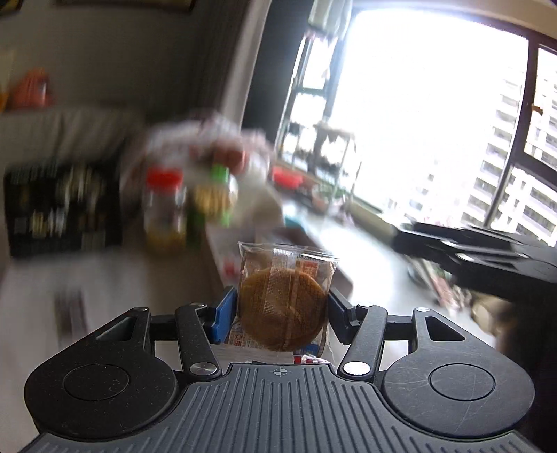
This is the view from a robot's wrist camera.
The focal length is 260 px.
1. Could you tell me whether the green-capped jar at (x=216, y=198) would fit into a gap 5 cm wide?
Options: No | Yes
No
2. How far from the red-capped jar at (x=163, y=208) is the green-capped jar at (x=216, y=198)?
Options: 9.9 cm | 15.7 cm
9.9 cm
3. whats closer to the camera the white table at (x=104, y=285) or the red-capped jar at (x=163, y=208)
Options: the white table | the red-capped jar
the white table
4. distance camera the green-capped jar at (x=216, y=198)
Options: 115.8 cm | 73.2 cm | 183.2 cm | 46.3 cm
46.3 cm
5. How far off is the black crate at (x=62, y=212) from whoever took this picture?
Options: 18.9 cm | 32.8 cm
32.8 cm
